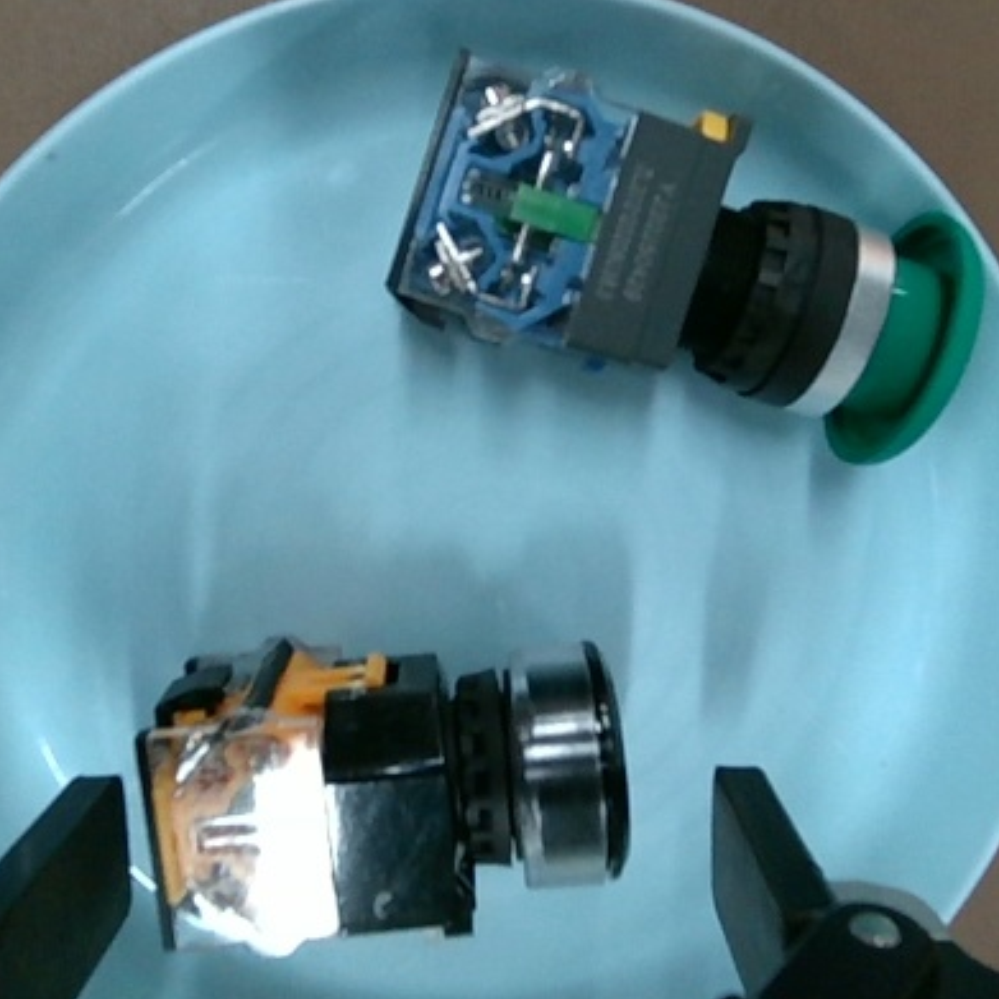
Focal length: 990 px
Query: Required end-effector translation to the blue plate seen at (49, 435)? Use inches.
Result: The three-part move needed to put the fingertips on the blue plate seen at (49, 435) is 2.2 inches left, 2.4 inches up and 0.3 inches back.
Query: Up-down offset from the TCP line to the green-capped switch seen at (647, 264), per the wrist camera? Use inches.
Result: Looking through the wrist camera, the vertical separation between the gripper's forward line and the green-capped switch seen at (647, 264) is 3.3 inches up.
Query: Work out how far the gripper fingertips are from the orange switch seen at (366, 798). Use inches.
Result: From the fingertips, the distance to the orange switch seen at (366, 798) comes to 1.4 inches.
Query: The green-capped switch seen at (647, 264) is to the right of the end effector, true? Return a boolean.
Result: True
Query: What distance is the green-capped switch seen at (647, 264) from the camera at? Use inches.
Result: From where the picture was taken, the green-capped switch seen at (647, 264) is about 5.2 inches away.
